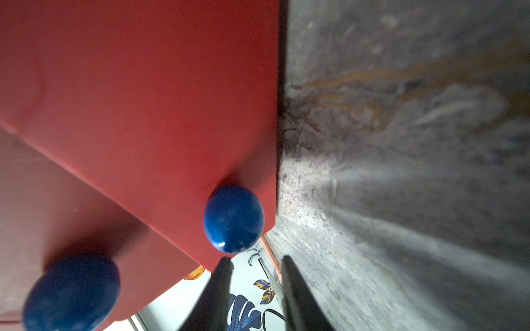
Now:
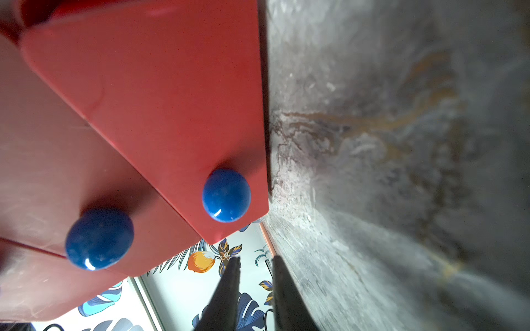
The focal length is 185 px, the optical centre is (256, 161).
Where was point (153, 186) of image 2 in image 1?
moved
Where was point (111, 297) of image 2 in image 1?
hidden
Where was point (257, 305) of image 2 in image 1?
[253, 306]
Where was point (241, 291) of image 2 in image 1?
[234, 293]
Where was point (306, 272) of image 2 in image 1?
[312, 274]
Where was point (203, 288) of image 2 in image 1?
[195, 296]
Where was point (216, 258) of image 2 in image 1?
hidden
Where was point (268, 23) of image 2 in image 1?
out of view
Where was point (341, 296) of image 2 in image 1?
[363, 302]
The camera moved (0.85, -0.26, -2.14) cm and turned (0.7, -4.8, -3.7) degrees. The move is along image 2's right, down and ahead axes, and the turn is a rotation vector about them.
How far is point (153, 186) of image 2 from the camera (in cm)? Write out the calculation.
Same point in image 1: it moved, so can't triangulate
Depth ≈ 10.6 cm
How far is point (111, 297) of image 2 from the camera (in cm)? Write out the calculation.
Same point in image 1: hidden, so can't triangulate
Depth ≈ 55.8 cm
